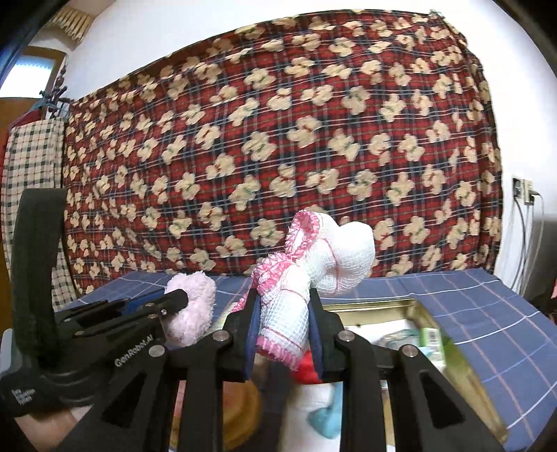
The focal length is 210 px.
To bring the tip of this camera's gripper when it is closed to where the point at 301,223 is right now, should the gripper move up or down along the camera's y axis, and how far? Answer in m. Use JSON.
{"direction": "up", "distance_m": 0.046}

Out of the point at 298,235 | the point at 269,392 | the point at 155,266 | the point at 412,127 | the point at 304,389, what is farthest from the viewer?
the point at 155,266

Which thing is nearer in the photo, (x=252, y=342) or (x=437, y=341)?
(x=252, y=342)

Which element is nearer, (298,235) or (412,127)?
(298,235)

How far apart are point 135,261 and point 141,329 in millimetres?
704

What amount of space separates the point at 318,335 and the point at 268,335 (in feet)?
0.08

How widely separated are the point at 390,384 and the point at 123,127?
0.87 metres

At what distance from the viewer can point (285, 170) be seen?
1.547 ft

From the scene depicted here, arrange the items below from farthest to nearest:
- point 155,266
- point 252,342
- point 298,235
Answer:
point 155,266 → point 298,235 → point 252,342

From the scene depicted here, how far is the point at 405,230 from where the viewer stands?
481 mm

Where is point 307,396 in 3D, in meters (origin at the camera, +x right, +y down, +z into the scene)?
(0.024, 0.145, 0.157)

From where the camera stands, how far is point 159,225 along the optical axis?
1.797 feet

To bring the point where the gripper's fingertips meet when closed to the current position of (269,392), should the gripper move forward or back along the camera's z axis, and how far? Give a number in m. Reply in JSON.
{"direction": "forward", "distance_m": 0.077}

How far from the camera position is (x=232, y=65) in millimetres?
421

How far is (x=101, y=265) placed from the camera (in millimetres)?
658

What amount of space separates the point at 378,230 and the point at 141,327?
518 mm

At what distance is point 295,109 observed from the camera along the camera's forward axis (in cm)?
42.8

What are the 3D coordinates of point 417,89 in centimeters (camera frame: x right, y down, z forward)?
(36.9, -40.6, 38.2)

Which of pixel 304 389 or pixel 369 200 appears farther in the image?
pixel 369 200

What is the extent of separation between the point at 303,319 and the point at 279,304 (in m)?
0.01

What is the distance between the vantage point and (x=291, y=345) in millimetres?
92

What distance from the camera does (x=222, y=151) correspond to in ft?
1.55

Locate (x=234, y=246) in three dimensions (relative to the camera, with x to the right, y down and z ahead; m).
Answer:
(-0.119, 0.018, 0.539)

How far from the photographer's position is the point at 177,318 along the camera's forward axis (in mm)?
155

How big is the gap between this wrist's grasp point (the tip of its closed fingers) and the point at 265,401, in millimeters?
162

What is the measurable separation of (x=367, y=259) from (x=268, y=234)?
414 mm

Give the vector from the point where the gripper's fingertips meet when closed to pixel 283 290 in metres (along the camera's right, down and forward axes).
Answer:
(0.000, -0.011, -0.023)
